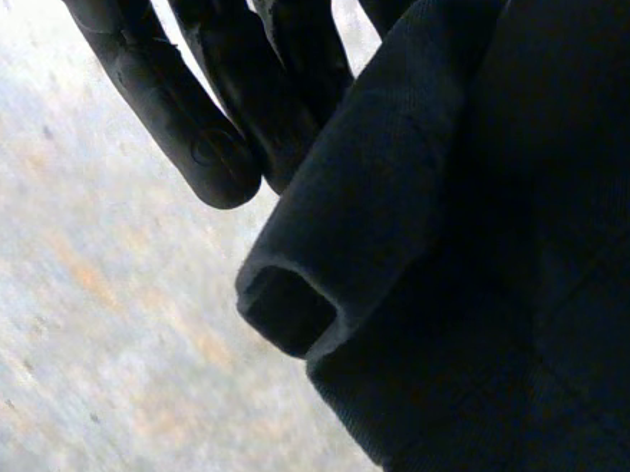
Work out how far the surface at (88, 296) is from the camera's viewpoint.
64.2 centimetres.
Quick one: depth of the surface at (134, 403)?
65.9 centimetres.
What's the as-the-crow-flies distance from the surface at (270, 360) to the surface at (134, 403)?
15.9 centimetres.
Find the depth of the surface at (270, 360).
65.9 centimetres.
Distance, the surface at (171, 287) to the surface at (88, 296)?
9.0 centimetres.
